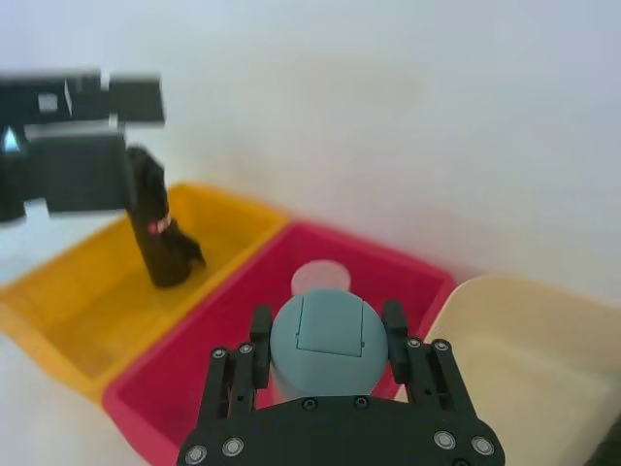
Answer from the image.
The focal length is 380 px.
Depth reading at the spot at pixel 226,424? A rough figure will do. Don't use digits. -> One hundred six millimetres
The spot at pixel 134,385 further away than the spot at pixel 171,447? (yes/no) -> Yes
For this image, determine the depth of the spot at pixel 161,41. A rough figure will do. Don't use digits. -> Four hundred five millimetres
